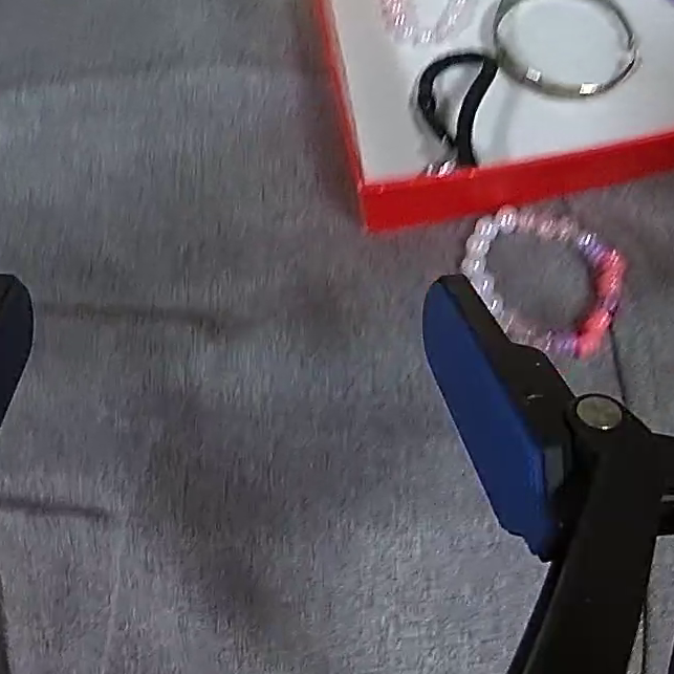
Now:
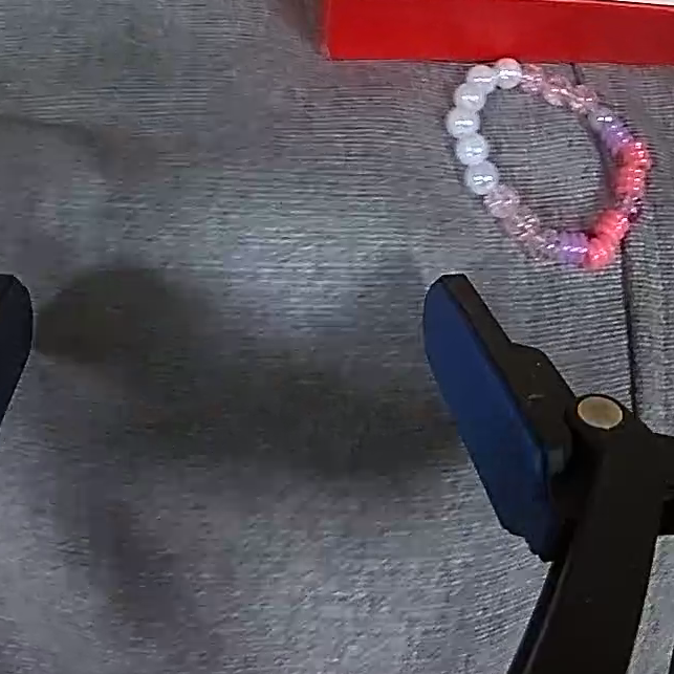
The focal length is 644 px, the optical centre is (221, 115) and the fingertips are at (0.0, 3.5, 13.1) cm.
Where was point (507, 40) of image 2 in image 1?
[501, 196]
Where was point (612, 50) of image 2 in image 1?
[592, 182]
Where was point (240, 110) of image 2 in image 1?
[307, 284]
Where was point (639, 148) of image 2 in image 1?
[615, 257]
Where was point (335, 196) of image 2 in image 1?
[381, 335]
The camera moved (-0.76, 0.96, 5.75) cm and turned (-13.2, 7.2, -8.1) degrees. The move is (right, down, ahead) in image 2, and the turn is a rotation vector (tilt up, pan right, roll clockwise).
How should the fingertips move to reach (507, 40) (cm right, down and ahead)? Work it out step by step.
Match in image 1: (501, 196)
Lens distortion: noticeable, but triangulation still works here
Without the rotation = (501, 196) rotated by (13.2, -7.2, 8.1) degrees = (404, 78)
Shift in x = 404 - 507 = -103 px
Pixels from centre = 404 - 221 = 183 px
Depth = (focal length * move right - pixels from centre * move ahead) / shift = (644 * (-0.76) - 183 * 5.75) / (-103) = (-489.44 - 1052.25) / (-103) = -1541.69 / (-103) = 15.0 cm
Right of the camera ~ 7.2 cm
Down from the camera ~ -1.9 cm
Offset = (right, down, depth) - fingertips = (7.2, -1.9, 15.0) - (0.0, 3.5, 13.1) = (7.2, -5.4, 1.9) cm
If I closed now, would that point be between the fingertips? no
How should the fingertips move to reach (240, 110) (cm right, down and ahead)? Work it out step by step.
Match in image 1: (307, 284)
Lens distortion: small
Without the rotation = (307, 284) rotated by (13.2, -7.2, 8.1) degrees = (211, 136)
Shift in x = 211 - 240 = -29 px
Pixels from centre = 211 - 221 = -10 px
Depth = (focal length * move right - pixels from centre * move ahead) / shift = (644 * (-0.76) - (-10) * 5.75) / (-29) = (-489.44 - (-57.5)) / (-29) = -431.94 / (-29) = 14.9 cm
Right of the camera = (x - centre x) * depth / focal length = (240 - 221) * 14.9 / 644 = 0.4 cm
Down from the camera = (y - centre y) * depth / focal length = (110 - 115) * 14.9 / 644 = -0.1 cm
Offset = (right, down, depth) - fingertips = (0.4, -0.1, 14.9) - (0.0, 3.5, 13.1) = (0.4, -3.6, 1.8) cm
If I closed now, would that point be between the fingertips? no
